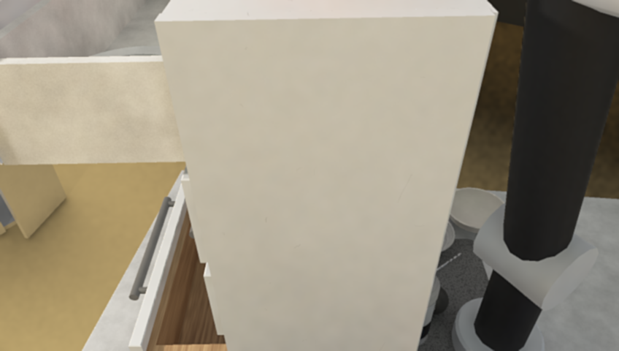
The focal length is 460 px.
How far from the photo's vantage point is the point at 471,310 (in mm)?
647

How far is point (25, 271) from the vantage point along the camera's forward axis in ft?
5.615

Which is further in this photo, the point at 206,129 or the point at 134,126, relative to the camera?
the point at 134,126

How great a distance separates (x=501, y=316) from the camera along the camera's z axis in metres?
0.561

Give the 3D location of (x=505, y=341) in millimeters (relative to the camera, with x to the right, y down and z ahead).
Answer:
(248, 210, 581)

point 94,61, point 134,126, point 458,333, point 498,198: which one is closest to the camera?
point 94,61

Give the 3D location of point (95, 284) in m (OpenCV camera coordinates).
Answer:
(-0.774, 0.392, 1.662)

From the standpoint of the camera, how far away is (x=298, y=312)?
0.375 metres

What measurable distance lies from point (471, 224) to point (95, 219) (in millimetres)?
1622

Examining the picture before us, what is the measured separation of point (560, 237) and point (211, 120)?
366 millimetres

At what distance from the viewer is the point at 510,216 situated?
46.5cm

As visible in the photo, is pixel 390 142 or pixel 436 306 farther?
pixel 436 306

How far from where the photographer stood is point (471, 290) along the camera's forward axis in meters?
0.716

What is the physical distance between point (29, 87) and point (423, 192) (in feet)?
0.808

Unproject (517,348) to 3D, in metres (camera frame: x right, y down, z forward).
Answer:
(0.267, 0.221, 0.590)

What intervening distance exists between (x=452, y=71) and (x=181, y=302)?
425 mm

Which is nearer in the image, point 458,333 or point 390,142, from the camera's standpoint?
point 390,142

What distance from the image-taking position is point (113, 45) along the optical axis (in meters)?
0.449

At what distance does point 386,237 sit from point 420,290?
68mm

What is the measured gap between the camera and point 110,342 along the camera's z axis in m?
0.654

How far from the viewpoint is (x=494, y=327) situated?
22.74 inches

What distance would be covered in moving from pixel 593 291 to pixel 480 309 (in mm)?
244

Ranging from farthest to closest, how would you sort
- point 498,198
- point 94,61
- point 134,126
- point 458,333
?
point 498,198 → point 458,333 → point 134,126 → point 94,61
